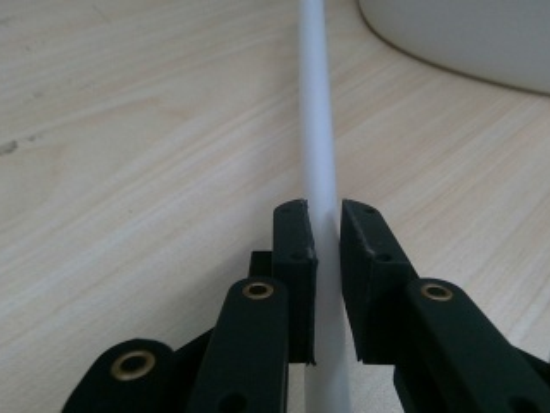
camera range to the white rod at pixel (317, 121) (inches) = 5.3
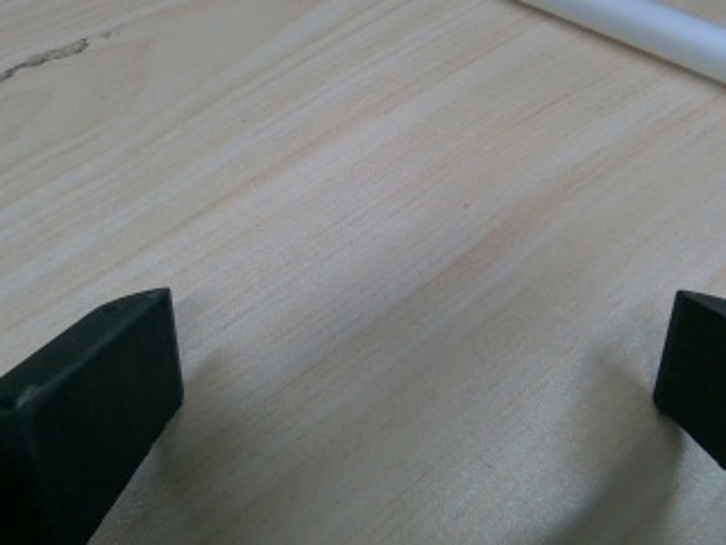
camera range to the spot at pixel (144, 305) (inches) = 3.0
